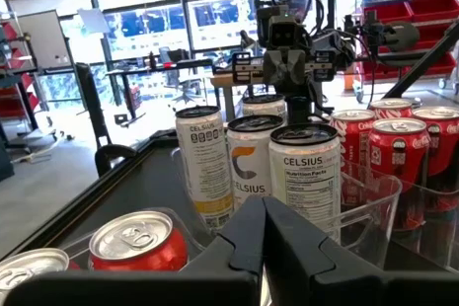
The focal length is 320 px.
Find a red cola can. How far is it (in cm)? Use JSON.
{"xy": [400, 137], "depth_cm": 35.5}
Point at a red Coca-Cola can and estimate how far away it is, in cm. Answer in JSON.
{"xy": [138, 243], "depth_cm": 23.0}
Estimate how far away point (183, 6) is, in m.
4.056
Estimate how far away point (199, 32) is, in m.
4.138
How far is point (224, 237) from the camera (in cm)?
7.4
